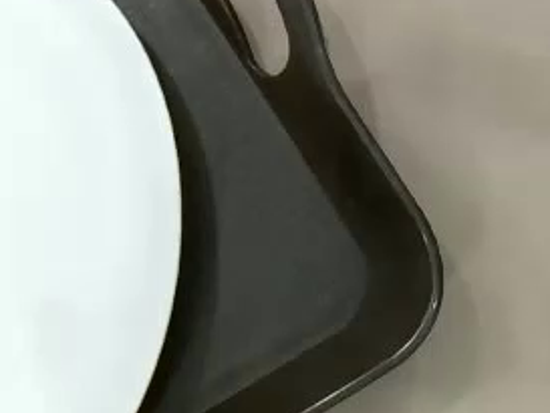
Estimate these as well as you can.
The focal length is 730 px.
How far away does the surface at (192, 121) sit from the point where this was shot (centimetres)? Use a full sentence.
From where the picture was taken, the surface at (192, 121) is about 25.8 centimetres away.
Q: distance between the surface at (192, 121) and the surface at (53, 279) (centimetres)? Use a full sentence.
The distance of the surface at (192, 121) from the surface at (53, 279) is about 7.3 centimetres.
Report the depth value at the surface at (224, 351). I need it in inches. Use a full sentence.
Seen from the camera, the surface at (224, 351) lies at a depth of 9.4 inches.
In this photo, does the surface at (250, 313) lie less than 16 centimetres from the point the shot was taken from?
No.
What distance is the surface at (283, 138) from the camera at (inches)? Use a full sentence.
In camera coordinates, the surface at (283, 138) has a depth of 9.9 inches.
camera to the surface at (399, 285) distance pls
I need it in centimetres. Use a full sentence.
The surface at (399, 285) lies at roughly 22.3 centimetres from the camera.
